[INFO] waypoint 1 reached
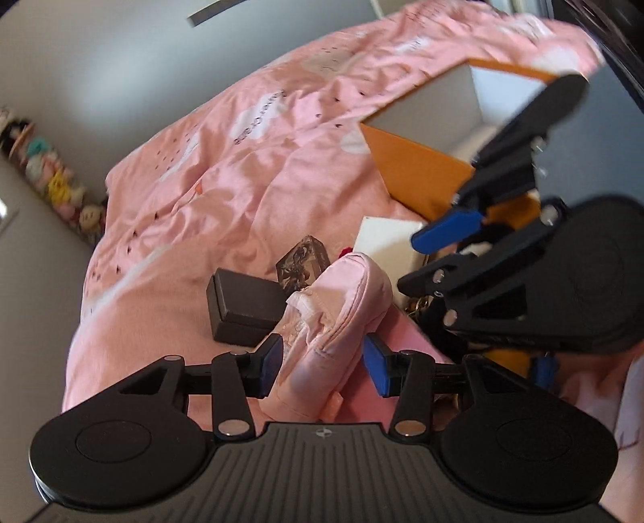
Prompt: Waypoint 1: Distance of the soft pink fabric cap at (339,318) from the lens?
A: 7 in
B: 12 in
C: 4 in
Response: A

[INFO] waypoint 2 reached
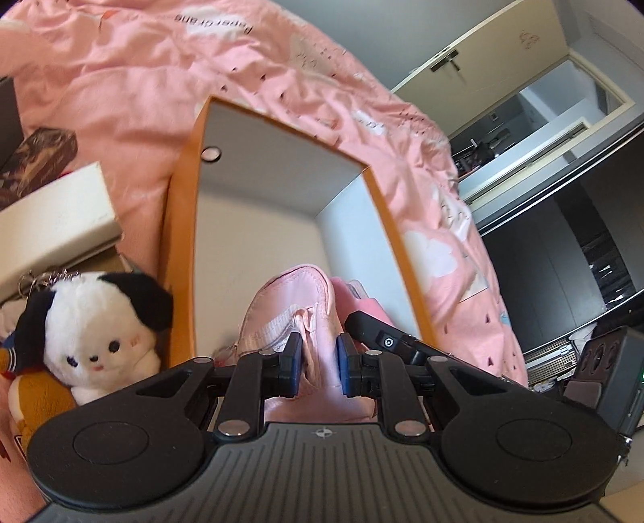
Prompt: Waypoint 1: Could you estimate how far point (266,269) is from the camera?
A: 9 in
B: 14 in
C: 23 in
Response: B

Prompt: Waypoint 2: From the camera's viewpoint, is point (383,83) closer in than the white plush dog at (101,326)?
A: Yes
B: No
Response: B

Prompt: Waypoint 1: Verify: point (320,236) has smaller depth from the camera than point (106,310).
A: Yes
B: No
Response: B

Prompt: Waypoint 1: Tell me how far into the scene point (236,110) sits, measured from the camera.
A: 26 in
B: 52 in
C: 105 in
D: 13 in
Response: A

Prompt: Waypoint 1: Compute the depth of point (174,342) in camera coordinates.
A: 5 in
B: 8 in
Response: B

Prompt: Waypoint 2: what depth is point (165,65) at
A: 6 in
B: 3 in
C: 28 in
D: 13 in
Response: D

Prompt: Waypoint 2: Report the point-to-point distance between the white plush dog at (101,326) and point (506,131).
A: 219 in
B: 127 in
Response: A

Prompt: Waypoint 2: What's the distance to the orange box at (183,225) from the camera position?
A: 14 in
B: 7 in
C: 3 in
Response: B

